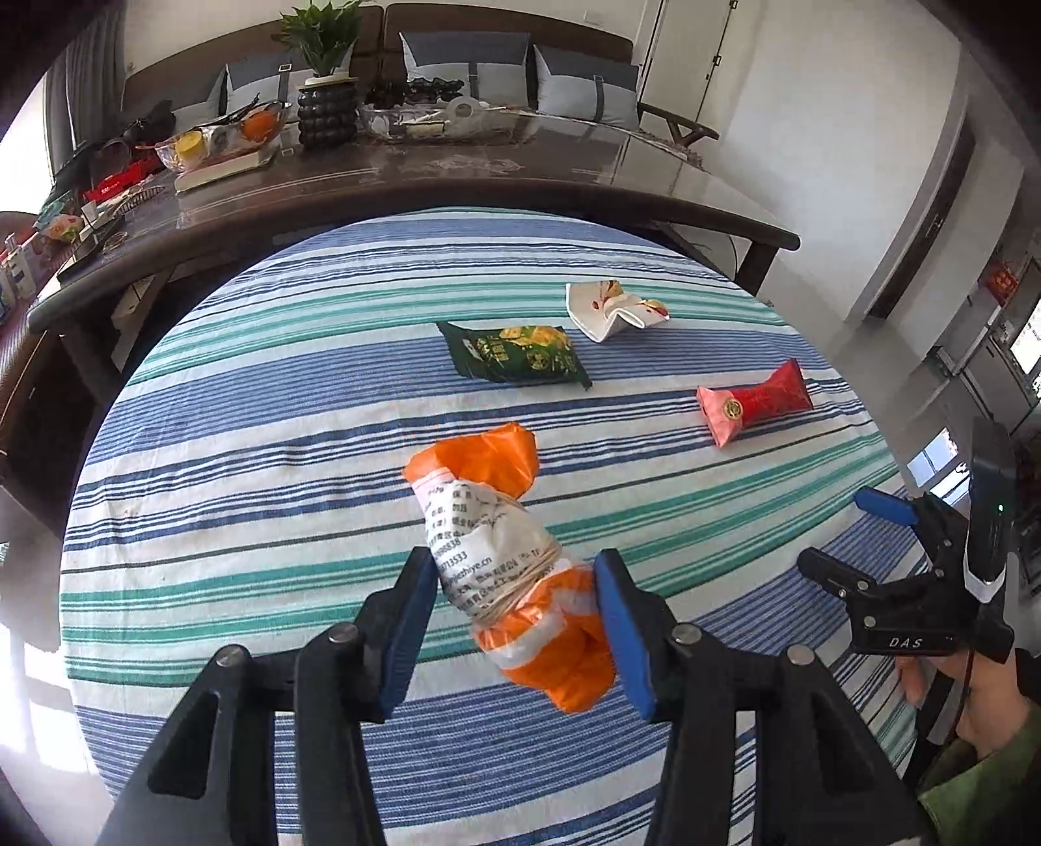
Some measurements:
The real-world length of the green snack packet near (514, 355) comes to approximately 3.0 inches.
The striped tablecloth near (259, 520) and the crushed white carton near (608, 308) are 9.9 inches apart.
For the crumpled orange wrapper versus the long dark wooden table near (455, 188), the deeper object is the long dark wooden table.
The distance from the camera to the crushed white carton is 10.4 inches.
